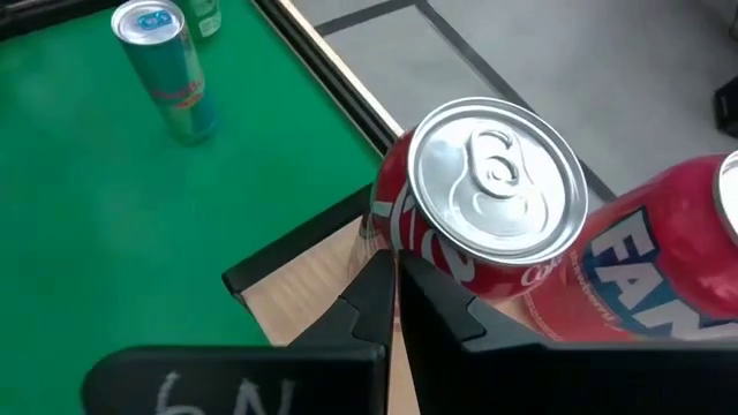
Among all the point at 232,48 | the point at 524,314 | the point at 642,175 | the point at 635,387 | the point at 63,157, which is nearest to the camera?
the point at 635,387

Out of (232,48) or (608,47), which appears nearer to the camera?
(232,48)

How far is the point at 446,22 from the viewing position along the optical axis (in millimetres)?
1762

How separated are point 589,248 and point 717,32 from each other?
2.777 metres

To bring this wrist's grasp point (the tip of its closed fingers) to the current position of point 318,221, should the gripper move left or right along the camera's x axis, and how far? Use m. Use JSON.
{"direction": "left", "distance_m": 0.035}

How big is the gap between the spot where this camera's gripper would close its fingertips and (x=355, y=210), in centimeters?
8.9

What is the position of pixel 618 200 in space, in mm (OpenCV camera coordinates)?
(109, -2, 161)

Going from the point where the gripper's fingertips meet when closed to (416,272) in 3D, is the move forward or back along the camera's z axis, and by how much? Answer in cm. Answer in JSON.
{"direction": "back", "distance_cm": 2.2}

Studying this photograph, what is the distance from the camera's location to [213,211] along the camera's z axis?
370 mm

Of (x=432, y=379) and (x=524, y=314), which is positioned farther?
(x=524, y=314)

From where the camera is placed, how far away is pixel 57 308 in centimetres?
31.6

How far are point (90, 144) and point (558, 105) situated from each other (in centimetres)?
174.0

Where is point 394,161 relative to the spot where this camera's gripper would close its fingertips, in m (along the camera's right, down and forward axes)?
(-0.002, -0.031, 0.004)

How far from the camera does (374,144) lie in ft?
1.398

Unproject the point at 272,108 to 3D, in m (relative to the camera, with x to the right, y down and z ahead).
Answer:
(-0.107, -0.109, 0.429)

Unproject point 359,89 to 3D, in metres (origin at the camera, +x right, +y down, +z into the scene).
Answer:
(-0.009, -0.139, 0.453)

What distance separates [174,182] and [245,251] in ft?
0.340

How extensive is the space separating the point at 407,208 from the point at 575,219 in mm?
48

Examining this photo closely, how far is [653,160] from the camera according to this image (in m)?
1.600

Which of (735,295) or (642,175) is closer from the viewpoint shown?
(735,295)

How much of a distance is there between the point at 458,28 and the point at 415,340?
1.926 meters

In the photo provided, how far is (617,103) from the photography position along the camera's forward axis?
5.605 ft

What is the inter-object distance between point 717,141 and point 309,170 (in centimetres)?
213.1

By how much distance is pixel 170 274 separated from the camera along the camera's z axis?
34.1 centimetres

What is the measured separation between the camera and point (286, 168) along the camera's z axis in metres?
0.400

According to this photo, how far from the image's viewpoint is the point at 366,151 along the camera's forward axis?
1.387ft

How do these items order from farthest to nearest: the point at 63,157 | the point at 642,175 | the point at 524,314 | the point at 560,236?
the point at 642,175
the point at 63,157
the point at 524,314
the point at 560,236
